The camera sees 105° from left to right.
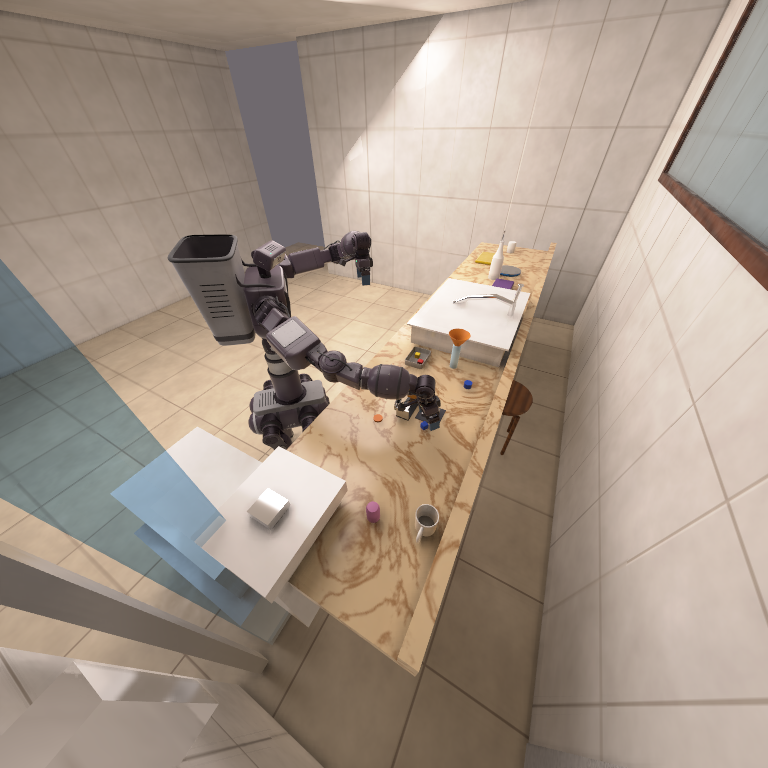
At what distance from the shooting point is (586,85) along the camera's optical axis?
7.843ft

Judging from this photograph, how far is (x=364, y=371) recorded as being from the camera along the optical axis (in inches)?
41.00

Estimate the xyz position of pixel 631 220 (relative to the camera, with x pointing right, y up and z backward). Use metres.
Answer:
(2.124, 1.403, -2.499)

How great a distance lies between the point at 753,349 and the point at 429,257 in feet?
11.556

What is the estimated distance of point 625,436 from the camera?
1252mm

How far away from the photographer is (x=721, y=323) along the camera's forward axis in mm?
895

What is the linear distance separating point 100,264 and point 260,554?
4231mm

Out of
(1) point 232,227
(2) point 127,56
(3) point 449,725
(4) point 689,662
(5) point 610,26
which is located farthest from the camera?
(1) point 232,227

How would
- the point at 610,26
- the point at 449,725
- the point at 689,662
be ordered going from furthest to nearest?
the point at 610,26 > the point at 449,725 > the point at 689,662

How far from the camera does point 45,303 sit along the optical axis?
9.870 feet

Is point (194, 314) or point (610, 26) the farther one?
point (194, 314)

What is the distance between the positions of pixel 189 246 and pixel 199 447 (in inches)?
36.53

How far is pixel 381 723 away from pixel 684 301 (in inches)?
83.12

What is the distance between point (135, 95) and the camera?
3.115 m

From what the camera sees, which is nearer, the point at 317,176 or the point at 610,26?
the point at 610,26

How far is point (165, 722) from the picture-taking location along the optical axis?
45.2cm

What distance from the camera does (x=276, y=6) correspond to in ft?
7.617

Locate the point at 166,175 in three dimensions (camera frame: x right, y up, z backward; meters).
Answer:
(-2.662, 2.552, -3.565)

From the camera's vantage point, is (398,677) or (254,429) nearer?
(398,677)

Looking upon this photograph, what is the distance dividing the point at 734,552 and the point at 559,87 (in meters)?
3.494

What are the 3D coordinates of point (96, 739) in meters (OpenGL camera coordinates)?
(-0.346, -0.428, -0.351)

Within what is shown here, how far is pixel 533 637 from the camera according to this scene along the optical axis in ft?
4.594

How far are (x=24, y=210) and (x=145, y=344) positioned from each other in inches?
57.29
